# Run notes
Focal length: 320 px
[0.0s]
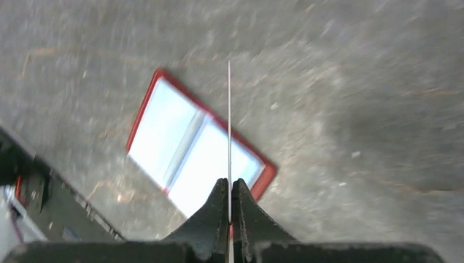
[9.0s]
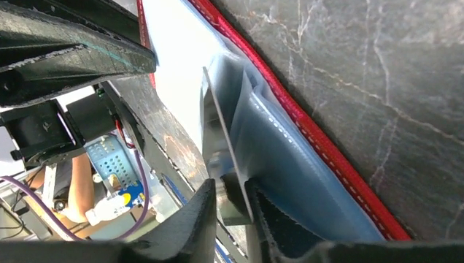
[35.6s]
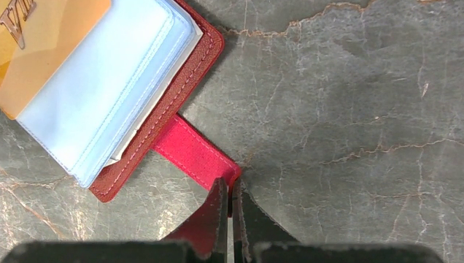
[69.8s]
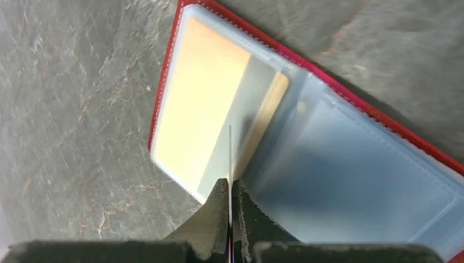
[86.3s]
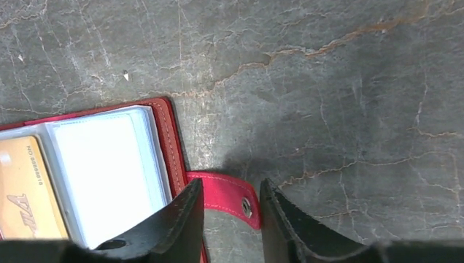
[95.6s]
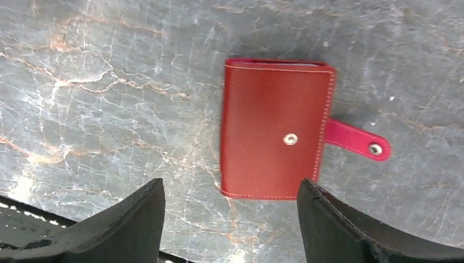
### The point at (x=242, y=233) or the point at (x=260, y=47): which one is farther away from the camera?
The point at (x=242, y=233).

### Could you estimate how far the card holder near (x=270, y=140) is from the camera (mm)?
228 millimeters.

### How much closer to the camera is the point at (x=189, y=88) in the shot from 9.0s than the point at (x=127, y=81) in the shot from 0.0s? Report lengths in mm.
204 millimeters.

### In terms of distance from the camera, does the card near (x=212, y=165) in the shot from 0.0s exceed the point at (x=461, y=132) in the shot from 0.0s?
Yes.

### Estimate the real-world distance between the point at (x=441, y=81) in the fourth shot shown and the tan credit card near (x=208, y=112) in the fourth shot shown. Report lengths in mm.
94 millimeters.

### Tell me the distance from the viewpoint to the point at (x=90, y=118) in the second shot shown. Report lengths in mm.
455 millimeters.

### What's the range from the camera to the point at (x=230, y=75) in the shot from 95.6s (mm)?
212 millimeters.

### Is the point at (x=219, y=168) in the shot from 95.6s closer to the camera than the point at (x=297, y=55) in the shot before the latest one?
No.

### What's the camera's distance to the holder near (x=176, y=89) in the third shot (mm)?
132 millimeters.

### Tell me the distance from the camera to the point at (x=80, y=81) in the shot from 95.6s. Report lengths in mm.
221 millimeters.

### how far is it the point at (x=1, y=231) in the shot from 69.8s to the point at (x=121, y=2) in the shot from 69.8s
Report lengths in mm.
751 millimeters.

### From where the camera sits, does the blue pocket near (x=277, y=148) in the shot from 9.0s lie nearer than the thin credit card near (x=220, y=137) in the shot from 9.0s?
Yes.

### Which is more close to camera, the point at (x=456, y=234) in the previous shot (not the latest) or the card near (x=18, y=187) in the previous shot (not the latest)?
The point at (x=456, y=234) in the previous shot (not the latest).

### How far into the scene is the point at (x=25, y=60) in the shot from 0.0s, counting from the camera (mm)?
489 millimeters.

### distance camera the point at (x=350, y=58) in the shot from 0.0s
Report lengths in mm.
216 millimeters.

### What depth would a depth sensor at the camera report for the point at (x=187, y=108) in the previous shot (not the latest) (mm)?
163 millimeters.

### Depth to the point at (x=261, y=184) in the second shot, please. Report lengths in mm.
122 millimeters.

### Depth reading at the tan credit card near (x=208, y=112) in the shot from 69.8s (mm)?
152 millimeters.

